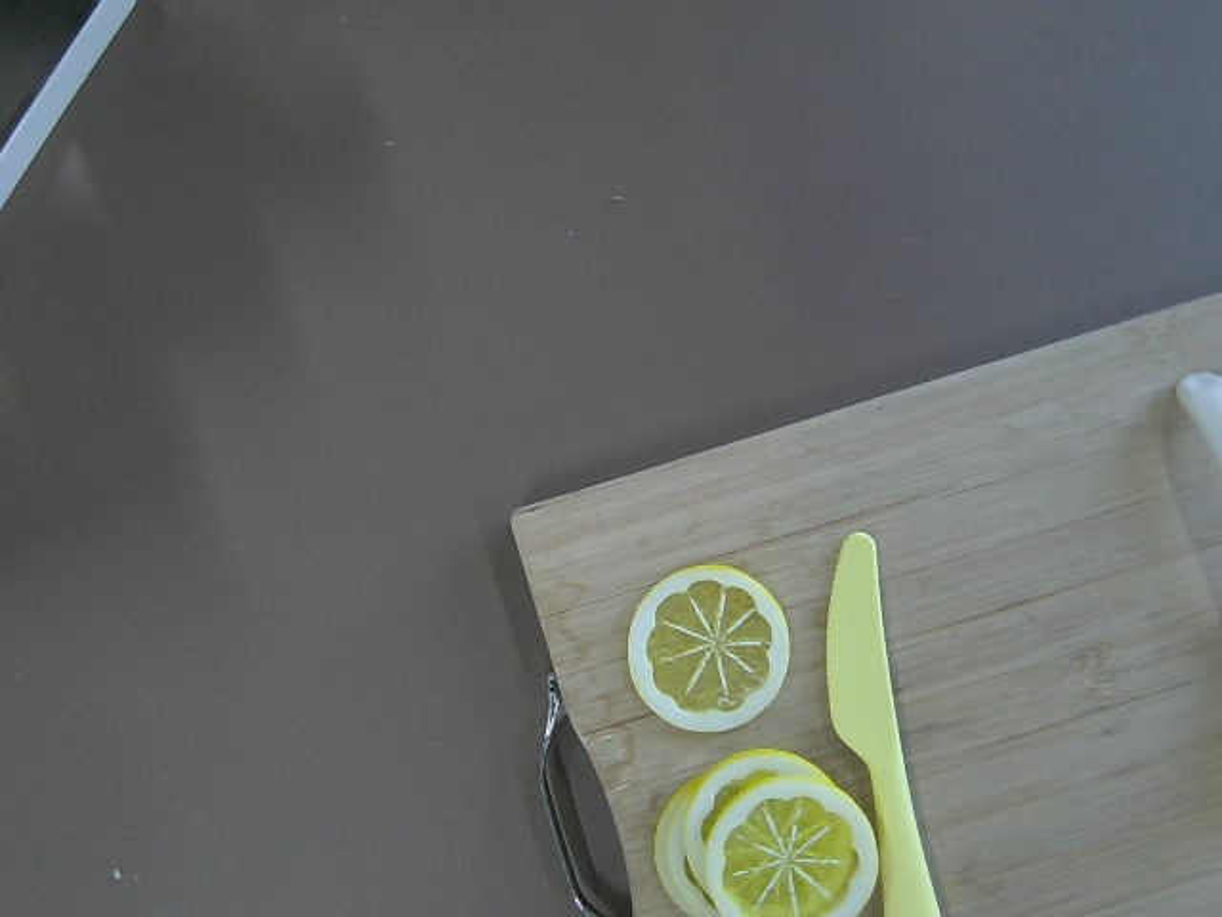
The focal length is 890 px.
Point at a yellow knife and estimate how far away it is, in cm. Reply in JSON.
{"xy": [860, 677], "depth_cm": 31.6}
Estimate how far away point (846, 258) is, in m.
0.343
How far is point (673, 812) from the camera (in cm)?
31.3
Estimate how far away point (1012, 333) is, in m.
0.341
